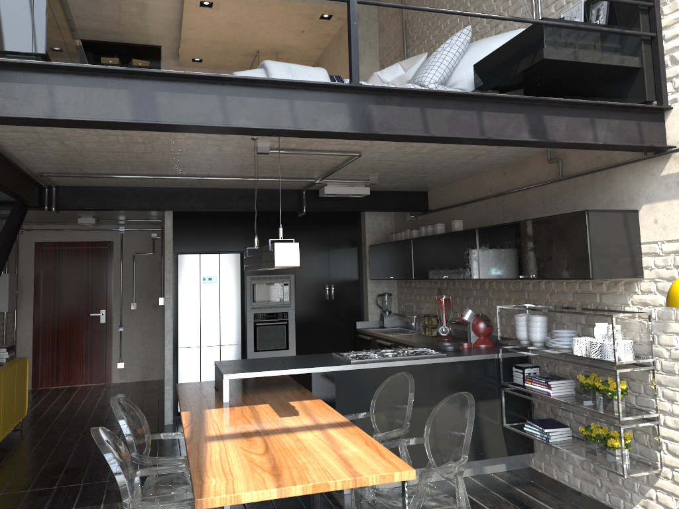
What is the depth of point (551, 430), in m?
4.22
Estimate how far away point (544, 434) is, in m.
4.21
